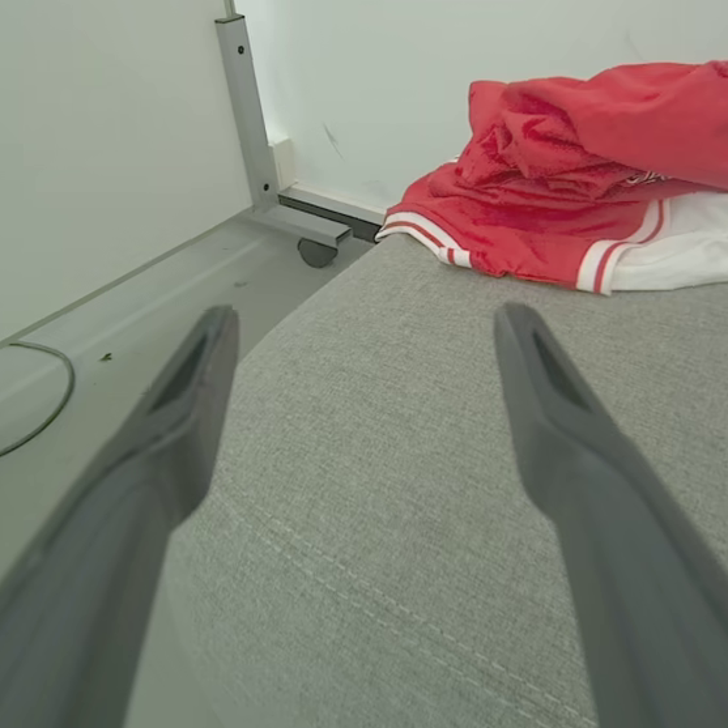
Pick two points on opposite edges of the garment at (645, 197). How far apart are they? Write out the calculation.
Physical size: about 12.5 cm
Opposite edges: (634, 64), (653, 291)
Size in pixels = sqrt((653 - 634)^2 + (291 - 64)^2) = 228 px
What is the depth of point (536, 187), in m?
0.37
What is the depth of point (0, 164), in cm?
72.0
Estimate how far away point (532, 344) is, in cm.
9.9
